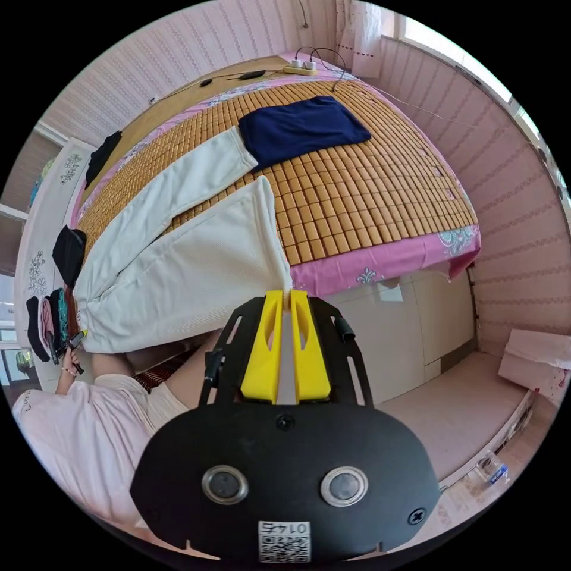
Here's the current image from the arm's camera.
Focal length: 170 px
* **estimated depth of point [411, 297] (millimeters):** 710
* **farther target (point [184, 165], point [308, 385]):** point [184, 165]
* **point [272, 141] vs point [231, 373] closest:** point [231, 373]
